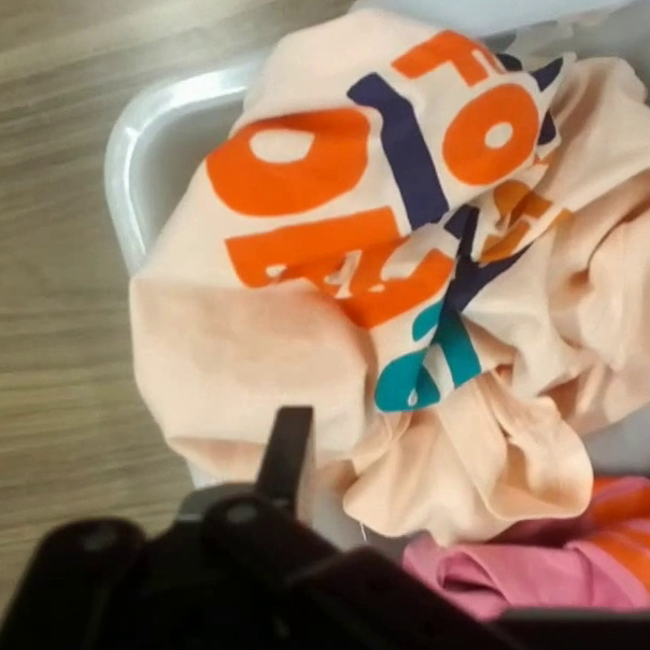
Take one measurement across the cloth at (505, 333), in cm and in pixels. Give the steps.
True span ≈ 19.5 cm
Edge pixels: (465, 538), (561, 58)
Span in the image = √((561 - 465)² + (538 - 58)²) = 490 px
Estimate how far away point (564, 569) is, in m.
0.34
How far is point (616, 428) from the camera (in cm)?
36.3
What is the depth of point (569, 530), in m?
0.36
